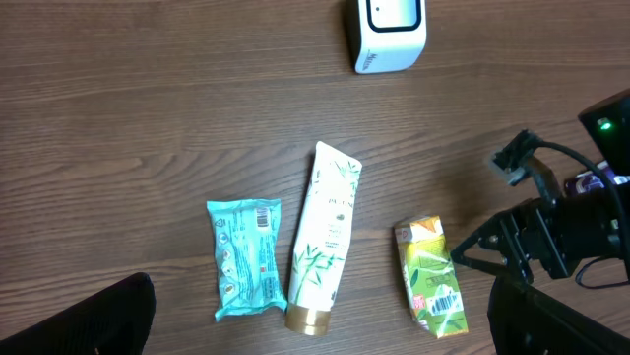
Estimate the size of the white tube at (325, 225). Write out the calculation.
Actual size ≈ 20.8 cm
Endpoints: (303, 332), (341, 153)
Apparent size = √((341 - 303)² + (332 - 153)²) = 183 px
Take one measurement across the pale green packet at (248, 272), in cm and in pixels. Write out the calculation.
Actual size ≈ 12.6 cm
Endpoints: (243, 201), (251, 314)
Apparent size = √((251 - 243)² + (314 - 201)²) = 113 px
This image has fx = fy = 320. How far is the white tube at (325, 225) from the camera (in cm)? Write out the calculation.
Distance from the camera = focal length · actual size / apparent size = 320 · 20.8 / 183 = 36.4 cm
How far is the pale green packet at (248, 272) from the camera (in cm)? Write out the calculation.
Distance from the camera = focal length · actual size / apparent size = 320 · 12.6 / 113 = 35.7 cm
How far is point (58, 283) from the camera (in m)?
0.34
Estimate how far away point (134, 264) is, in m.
0.36
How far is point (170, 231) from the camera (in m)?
0.37
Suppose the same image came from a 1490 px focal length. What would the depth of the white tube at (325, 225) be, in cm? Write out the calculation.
Distance from the camera = focal length · actual size / apparent size = 1490 · 20.8 / 183 = 169.4 cm
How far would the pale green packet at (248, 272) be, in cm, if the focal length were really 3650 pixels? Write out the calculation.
Distance from the camera = focal length · actual size / apparent size = 3650 · 12.6 / 113 = 407.0 cm
